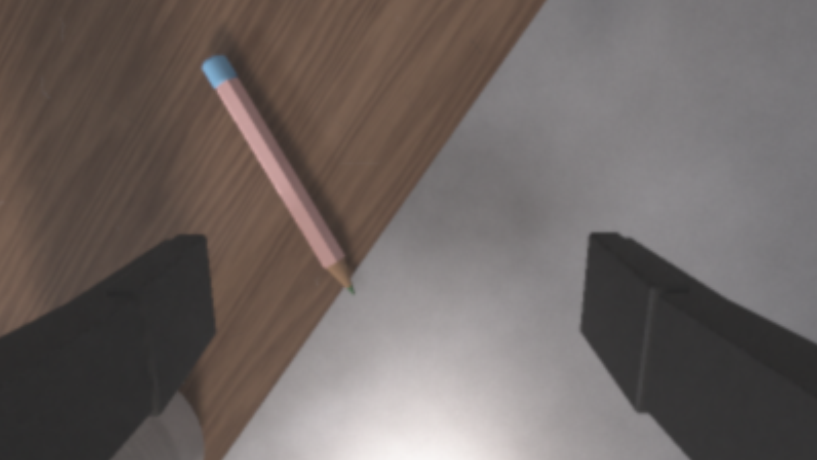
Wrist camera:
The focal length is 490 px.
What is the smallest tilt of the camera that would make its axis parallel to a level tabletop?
76 degrees

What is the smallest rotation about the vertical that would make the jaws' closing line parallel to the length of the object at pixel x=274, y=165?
59 degrees

